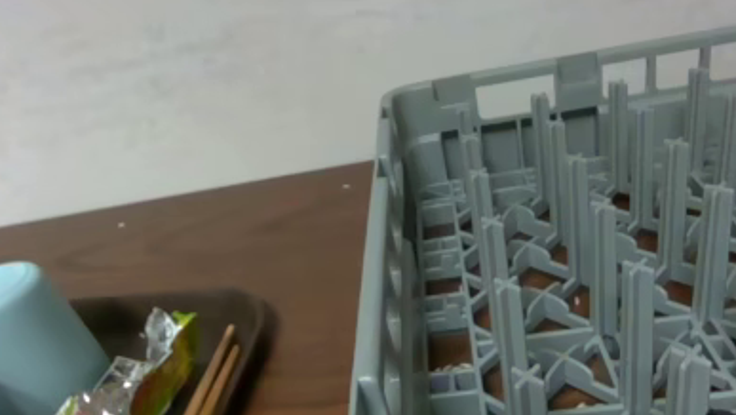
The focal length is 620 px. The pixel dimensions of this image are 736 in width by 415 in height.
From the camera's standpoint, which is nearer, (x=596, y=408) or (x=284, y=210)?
(x=596, y=408)

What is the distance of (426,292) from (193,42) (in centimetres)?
33.6

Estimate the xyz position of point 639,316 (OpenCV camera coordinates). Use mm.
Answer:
(112, 45, 248)

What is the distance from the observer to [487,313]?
36.6cm

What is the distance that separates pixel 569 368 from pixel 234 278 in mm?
266

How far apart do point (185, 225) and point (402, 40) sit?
0.856ft

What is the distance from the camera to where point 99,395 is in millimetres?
331

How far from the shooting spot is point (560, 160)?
17.57 inches

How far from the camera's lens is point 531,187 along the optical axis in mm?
483

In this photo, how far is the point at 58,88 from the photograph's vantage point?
0.599 m

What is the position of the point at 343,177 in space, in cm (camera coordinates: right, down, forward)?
(-2.3, -2.8, 59.3)

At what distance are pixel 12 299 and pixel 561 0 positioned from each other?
1.567 ft

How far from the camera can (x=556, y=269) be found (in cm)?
39.1

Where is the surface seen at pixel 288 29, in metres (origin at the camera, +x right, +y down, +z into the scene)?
(-0.071, -0.159, 0.566)

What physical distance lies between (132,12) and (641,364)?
0.510 metres

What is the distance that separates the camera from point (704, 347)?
302 millimetres

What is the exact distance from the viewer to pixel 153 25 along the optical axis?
56.9cm

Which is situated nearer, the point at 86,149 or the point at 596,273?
the point at 596,273

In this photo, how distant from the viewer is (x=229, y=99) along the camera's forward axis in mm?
597

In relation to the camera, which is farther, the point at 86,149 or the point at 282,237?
the point at 86,149

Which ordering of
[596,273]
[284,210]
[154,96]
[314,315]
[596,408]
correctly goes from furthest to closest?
[154,96] → [284,210] → [314,315] → [596,273] → [596,408]

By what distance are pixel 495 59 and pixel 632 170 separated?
19.0cm

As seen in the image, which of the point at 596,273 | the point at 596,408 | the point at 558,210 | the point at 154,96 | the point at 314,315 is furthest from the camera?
the point at 154,96
